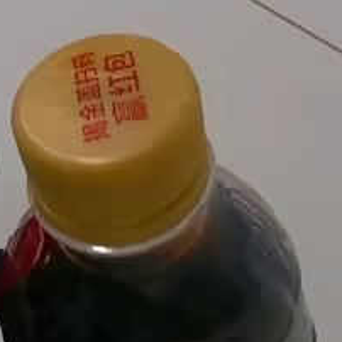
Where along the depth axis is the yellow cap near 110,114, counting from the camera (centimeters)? Maybe 9.3 cm.
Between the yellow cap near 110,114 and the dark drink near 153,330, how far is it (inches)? Roughly 1.9 in.
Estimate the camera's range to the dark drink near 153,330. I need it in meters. It's about 0.123 m away.
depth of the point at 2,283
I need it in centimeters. Estimated at 14.0 cm.
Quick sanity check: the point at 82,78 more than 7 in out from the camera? Nope.
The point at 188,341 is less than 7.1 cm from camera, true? Nope.
